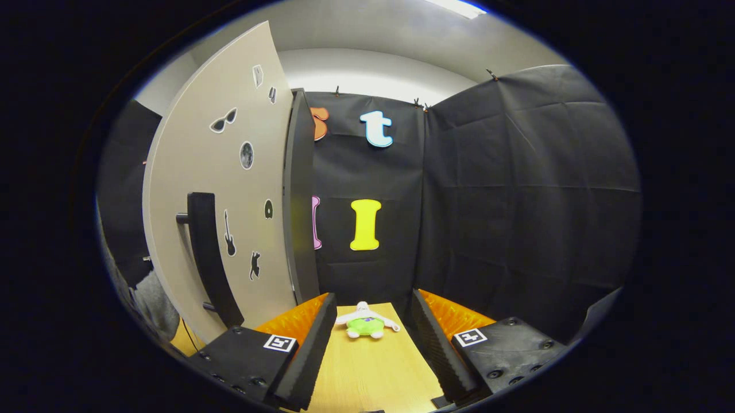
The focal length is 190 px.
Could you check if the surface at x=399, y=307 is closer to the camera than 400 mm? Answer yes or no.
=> No.
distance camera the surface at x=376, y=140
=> 739 mm.
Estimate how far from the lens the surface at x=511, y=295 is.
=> 403 mm.
